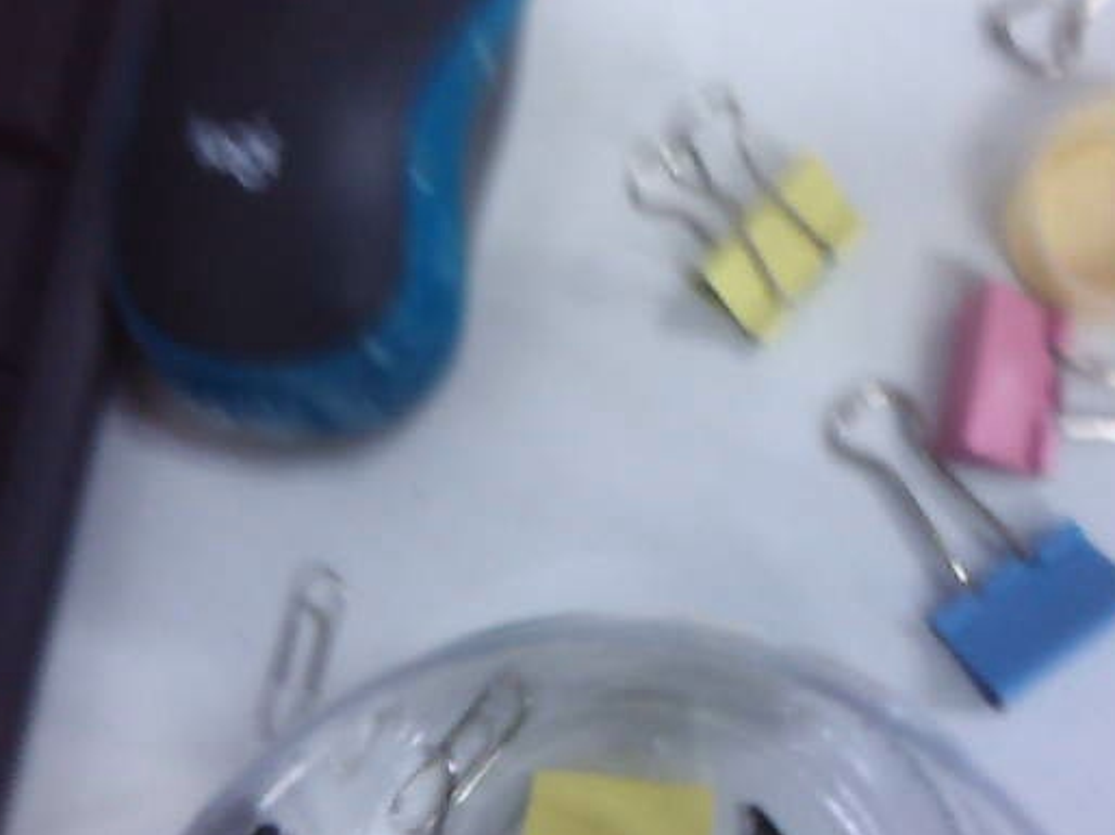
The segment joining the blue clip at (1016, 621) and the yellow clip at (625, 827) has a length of six centimetres.
